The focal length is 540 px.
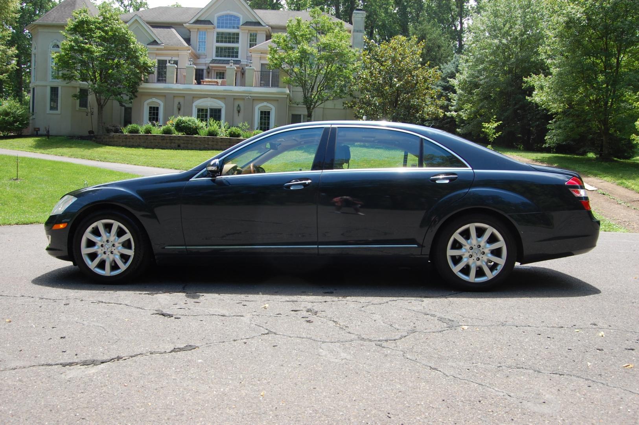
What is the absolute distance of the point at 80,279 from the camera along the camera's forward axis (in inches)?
225

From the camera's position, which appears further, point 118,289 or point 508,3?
point 508,3

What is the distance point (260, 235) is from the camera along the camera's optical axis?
531 cm

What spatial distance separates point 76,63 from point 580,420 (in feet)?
115

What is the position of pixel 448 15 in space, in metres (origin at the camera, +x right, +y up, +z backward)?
(15.94, 24.34, -67.12)

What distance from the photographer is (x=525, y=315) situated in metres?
4.54

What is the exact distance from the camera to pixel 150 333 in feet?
13.1

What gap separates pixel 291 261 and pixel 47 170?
14.3 metres

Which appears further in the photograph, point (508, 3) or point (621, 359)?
point (508, 3)

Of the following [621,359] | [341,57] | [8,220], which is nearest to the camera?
[621,359]

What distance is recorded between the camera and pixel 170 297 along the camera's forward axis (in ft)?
16.4

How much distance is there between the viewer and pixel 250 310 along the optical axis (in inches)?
181

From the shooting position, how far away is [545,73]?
3722 cm

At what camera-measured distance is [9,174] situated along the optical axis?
1549cm

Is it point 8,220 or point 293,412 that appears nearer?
point 293,412

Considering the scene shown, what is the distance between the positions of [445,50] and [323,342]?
50033mm

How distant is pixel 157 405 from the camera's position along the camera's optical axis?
290cm

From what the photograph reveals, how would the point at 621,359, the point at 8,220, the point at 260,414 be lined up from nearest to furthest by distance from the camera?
1. the point at 260,414
2. the point at 621,359
3. the point at 8,220

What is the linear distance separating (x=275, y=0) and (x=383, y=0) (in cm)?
1548

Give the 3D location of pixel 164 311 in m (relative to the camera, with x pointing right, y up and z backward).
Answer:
(-1.30, -0.83, -4.55)

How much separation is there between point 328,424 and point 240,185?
3.07 m

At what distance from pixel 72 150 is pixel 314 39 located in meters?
16.8

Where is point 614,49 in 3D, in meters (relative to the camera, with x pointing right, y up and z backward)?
(12.72, 7.04, -23.39)
